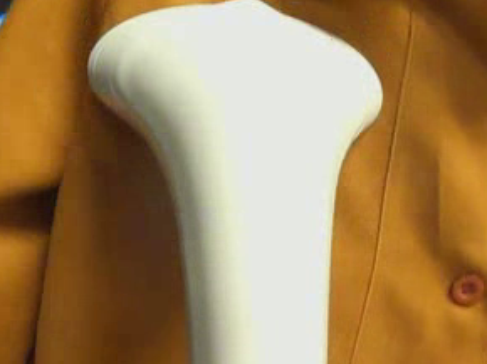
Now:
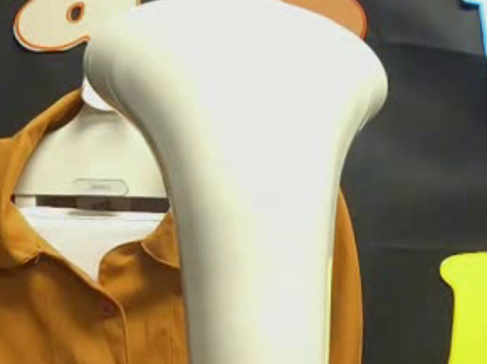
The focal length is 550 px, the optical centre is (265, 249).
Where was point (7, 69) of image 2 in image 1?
out of view
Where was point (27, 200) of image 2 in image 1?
out of view
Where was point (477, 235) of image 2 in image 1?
out of view
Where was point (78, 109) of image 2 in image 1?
out of view
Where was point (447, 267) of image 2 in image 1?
out of view
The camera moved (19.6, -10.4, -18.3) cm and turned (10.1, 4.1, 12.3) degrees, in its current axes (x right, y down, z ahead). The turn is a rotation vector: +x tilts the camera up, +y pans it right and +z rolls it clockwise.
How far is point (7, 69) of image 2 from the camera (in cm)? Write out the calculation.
Same point in image 1: out of view, so can't triangulate
Depth by eye ≈ 78.3 cm
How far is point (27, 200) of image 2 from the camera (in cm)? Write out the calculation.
Same point in image 1: out of view, so can't triangulate
Depth by eye ≈ 42.4 cm
